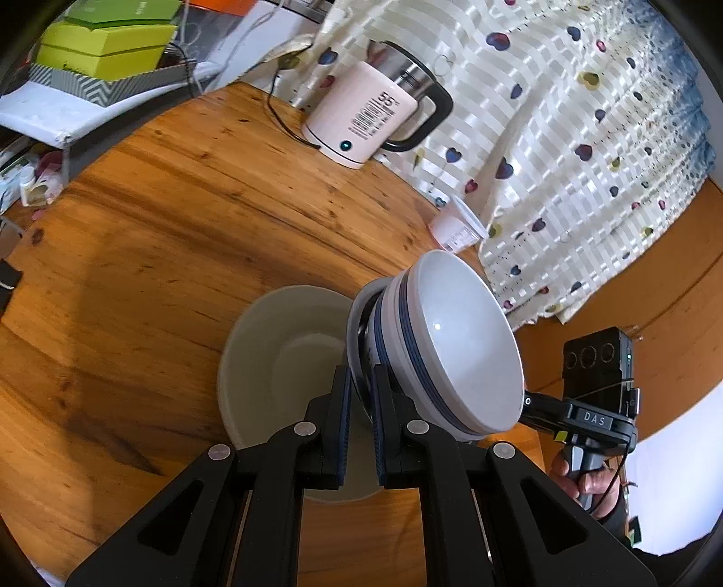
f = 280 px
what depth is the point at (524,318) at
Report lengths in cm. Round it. About 106 cm
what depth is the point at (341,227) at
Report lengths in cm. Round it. About 34 cm
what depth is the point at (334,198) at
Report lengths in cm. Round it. About 37 cm
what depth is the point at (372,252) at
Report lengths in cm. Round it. About 36 cm
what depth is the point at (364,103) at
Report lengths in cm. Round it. About 37 cm
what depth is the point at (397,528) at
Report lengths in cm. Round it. About 17 cm
